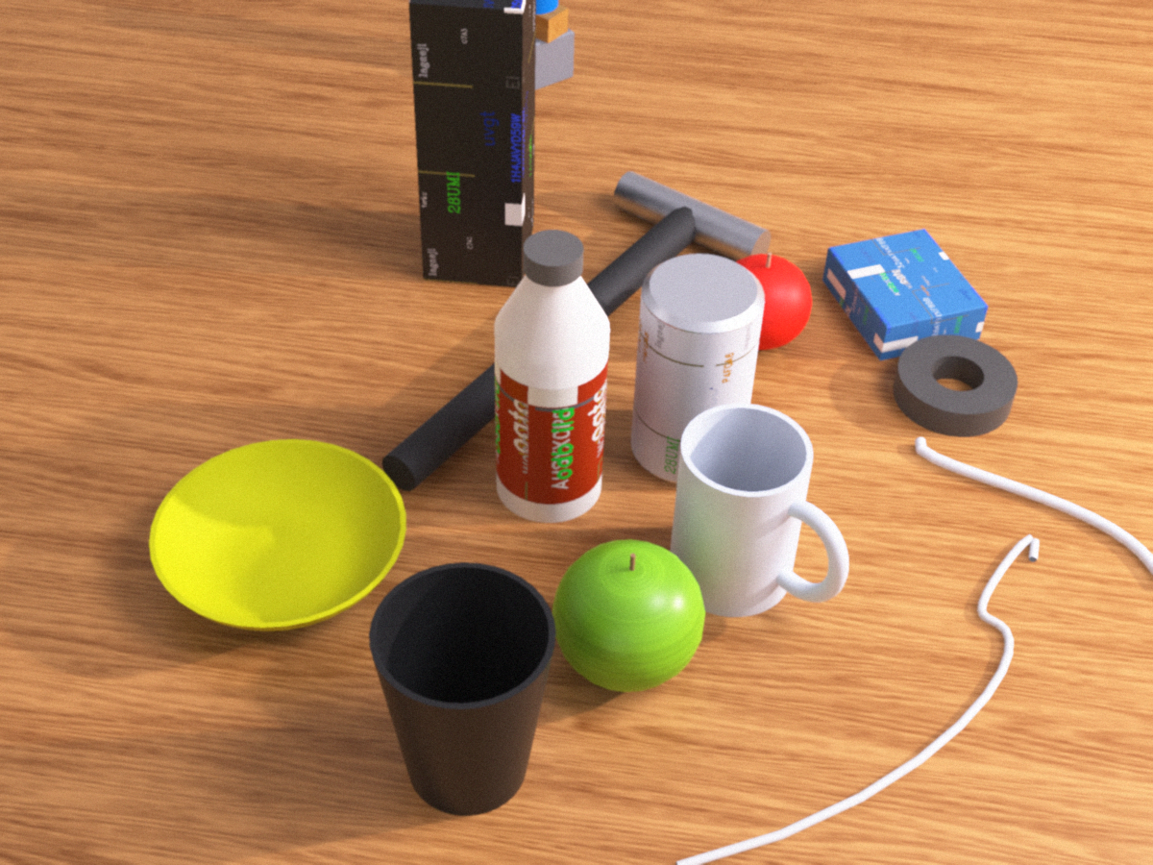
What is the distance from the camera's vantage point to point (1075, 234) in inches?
43.04

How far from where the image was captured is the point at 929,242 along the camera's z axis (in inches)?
40.76

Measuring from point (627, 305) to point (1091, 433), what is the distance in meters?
0.298

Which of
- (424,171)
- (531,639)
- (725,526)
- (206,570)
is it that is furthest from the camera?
(424,171)

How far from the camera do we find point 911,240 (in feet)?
3.400

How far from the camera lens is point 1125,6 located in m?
1.325

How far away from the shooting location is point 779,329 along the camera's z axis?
3.167 feet

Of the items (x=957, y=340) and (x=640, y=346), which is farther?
(x=957, y=340)

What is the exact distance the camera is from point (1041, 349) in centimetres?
100.5

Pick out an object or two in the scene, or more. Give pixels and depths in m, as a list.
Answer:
- mug (748, 526): 0.792 m
- box (902, 291): 0.998 m

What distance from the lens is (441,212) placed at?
998mm

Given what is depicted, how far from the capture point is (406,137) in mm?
1157

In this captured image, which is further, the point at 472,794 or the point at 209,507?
the point at 209,507

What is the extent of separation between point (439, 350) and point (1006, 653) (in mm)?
388

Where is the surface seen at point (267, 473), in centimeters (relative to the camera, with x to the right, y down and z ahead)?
(-17.3, 2.3, 88.5)

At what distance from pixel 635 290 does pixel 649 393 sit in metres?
0.163

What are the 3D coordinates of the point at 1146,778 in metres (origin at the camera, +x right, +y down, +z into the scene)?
(0.279, 0.169, 0.775)

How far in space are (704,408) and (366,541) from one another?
19.8 cm
